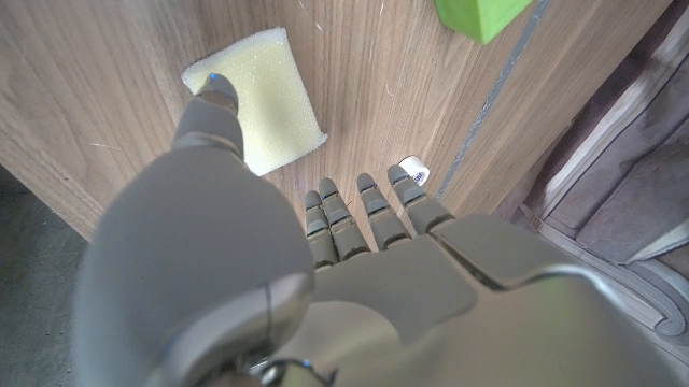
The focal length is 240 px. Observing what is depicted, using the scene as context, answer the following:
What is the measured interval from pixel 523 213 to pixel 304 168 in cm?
54.3

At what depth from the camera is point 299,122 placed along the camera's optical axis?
0.674 ft

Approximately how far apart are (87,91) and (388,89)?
23.1cm

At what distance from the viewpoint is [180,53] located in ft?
0.519

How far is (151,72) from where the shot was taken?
0.522 feet

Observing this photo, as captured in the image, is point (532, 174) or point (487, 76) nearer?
point (487, 76)

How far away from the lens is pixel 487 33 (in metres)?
0.178

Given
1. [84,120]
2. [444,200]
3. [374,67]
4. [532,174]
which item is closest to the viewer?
[84,120]

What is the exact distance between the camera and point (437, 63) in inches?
9.65

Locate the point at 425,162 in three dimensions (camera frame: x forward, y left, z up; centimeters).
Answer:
(35.6, -12.8, 5.0)

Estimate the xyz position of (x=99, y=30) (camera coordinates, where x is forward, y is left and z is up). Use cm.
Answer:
(13.7, 13.7, 8.9)

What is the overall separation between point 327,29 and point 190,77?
0.342 feet

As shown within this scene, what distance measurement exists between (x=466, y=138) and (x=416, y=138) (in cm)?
10.1

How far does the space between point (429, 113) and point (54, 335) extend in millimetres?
1146

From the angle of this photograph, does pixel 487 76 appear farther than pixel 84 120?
Yes

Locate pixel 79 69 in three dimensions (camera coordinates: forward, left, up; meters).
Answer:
(0.145, 0.157, 0.072)

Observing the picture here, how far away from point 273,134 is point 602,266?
61.3cm

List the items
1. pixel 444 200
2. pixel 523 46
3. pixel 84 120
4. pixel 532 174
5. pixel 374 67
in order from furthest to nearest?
pixel 532 174
pixel 444 200
pixel 523 46
pixel 374 67
pixel 84 120

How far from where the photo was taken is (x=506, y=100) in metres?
0.331

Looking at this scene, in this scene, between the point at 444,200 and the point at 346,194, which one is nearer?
the point at 346,194

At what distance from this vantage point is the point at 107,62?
0.484 feet

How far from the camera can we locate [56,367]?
2.227ft

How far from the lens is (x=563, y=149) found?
46.1 cm
